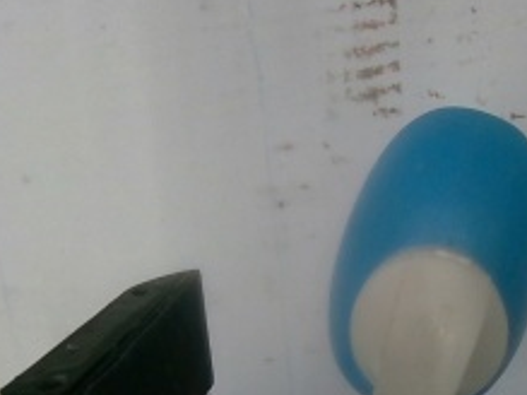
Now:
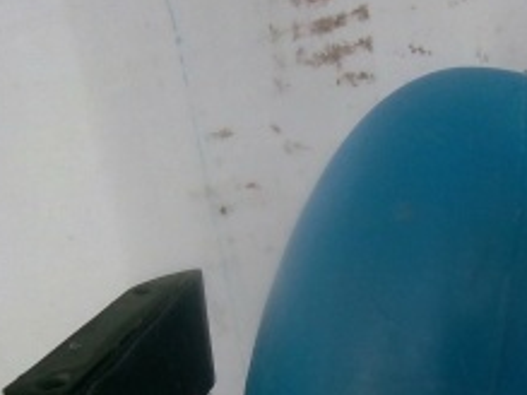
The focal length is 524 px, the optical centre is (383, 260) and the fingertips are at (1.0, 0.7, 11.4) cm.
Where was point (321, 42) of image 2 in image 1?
[364, 85]
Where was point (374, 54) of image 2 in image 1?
[402, 95]
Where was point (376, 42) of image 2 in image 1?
[404, 87]
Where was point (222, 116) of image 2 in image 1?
[286, 135]
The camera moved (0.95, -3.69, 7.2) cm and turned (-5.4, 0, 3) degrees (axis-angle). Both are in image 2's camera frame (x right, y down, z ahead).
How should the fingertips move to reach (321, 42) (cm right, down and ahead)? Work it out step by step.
Match in image 1: (364, 85)
Lens distortion: small
With the camera's turn undone = (364, 85) rotated by (5.4, 0, -3) degrees = (352, 29)
Disparity in x = 352 - 321 = 31 px
Pixels from centre = 352 - 383 = -31 px
Depth = (focal length × move right - pixels from centre × move ahead) / disparity = (524 × 0.95 - (-31) × 7.2) / 31 = (497.8 - (-223.2)) / 31 = 721 / 31 = 23.3 cm
Right of the camera = (x - centre x) × depth / focal length = (321 - 383) × 23.3 / 524 = -2.8 cm
Down from the camera = (y - centre y) × depth / focal length = (42 - 260) × 23.3 / 524 = -9.7 cm
Offset = (right, down, depth) - fingertips = (-2.8, -9.7, 23.3) - (1.0, 0.7, 11.4) = (-3.8, -10.4, 11.9) cm
Would closing now pinch that exact spot? no
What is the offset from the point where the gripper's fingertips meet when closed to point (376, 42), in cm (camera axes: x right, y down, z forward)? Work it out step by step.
Match in image 1: (404, 87)
Lens distortion: small
With the camera's turn undone = (404, 87) rotated by (5.4, 0, -3) degrees = (394, 29)
Disparity in x = 394 - 376 = 18 px
Pixels from centre = 394 - 383 = 11 px
Depth = (focal length × move right - pixels from centre × move ahead) / disparity = (524 × 0.95 - 11 × 7.2) / 18 = (497.8 - 79.2) / 18 = 418.6 / 18 = 23.3 cm
Right of the camera = (x - centre x) × depth / focal length = (376 - 383) × 23.3 / 524 = -0.3 cm
Down from the camera = (y - centre y) × depth / focal length = (42 - 260) × 23.3 / 524 = -9.7 cm
Offset = (right, down, depth) - fingertips = (-0.3, -9.7, 23.3) - (1.0, 0.7, 11.4) = (-1.3, -10.4, 11.9) cm
Would closing now pinch that exact spot? no
